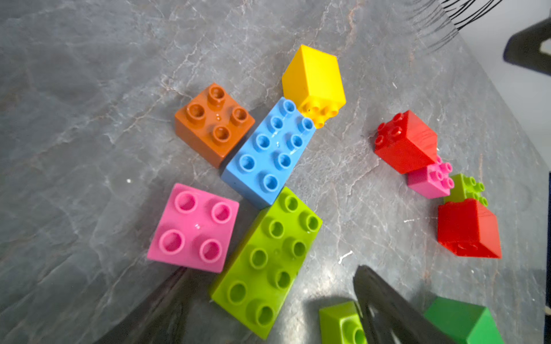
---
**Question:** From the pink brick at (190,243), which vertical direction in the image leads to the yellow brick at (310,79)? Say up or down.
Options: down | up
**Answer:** up

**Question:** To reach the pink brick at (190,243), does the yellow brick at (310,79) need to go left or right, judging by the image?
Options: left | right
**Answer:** left

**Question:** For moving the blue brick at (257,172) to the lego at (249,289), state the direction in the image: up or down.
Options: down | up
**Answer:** down

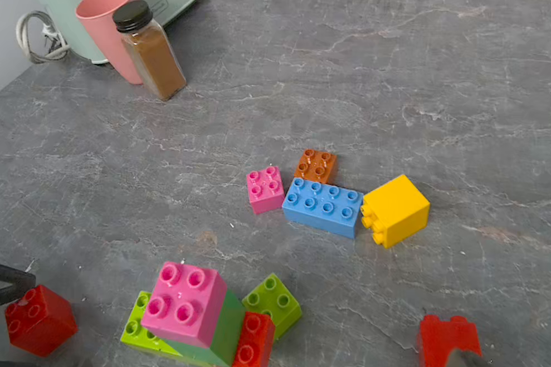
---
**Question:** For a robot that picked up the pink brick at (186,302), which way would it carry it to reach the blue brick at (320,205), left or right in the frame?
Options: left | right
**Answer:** right

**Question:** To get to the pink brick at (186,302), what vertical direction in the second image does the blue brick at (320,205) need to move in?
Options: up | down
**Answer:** down

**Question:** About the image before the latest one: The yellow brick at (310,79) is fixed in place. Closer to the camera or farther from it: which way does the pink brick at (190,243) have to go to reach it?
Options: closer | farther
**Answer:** farther

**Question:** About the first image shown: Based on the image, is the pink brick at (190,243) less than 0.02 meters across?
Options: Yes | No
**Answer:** No

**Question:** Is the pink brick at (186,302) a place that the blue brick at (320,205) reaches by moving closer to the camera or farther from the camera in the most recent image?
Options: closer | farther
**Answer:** closer

